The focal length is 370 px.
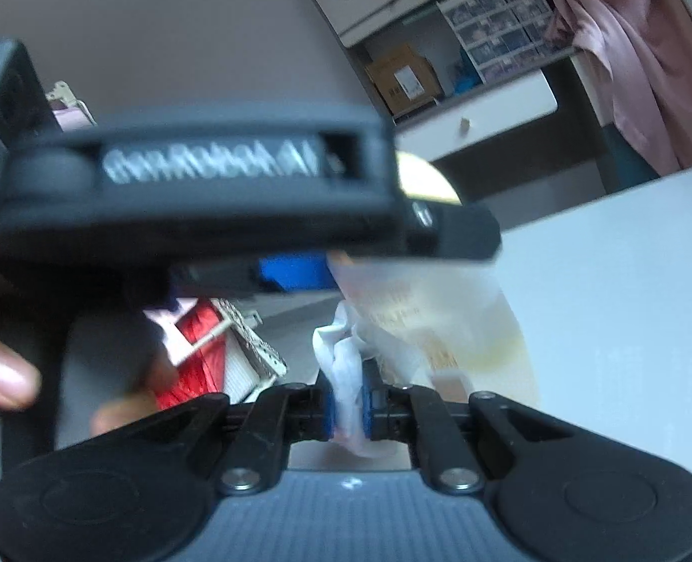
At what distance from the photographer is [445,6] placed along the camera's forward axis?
1458 millimetres

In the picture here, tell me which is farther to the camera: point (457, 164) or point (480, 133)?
point (457, 164)

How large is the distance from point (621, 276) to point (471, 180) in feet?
6.523

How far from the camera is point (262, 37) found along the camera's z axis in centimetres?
223.0

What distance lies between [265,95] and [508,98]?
74.26 inches

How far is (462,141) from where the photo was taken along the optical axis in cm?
136.5

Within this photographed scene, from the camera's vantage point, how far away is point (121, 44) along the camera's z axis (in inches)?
99.30

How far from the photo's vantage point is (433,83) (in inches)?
72.93

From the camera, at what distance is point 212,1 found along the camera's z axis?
7.080ft

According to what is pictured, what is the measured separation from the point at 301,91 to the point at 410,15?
3.145 ft

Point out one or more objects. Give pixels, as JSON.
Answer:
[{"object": "white wipe", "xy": [342, 370]}]

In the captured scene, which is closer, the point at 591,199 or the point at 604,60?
the point at 604,60

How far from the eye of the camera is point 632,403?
153mm

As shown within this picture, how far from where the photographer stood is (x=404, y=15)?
1699 mm

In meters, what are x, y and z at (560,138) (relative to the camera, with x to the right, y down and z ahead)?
(1.180, -0.799, 1.691)

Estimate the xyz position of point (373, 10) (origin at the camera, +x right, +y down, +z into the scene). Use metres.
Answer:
(0.144, -1.606, 1.762)

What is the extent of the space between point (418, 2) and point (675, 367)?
2.151 metres
